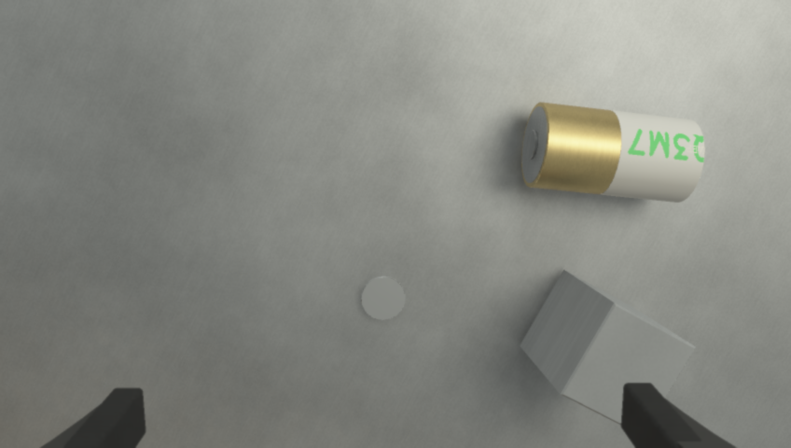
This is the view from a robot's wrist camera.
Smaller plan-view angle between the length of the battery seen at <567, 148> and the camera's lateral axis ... 6°
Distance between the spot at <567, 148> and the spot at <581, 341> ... 7.0cm
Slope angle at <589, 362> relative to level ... 0°
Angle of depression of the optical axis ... 79°
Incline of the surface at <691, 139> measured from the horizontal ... 32°
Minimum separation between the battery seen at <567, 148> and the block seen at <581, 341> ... 3.4cm
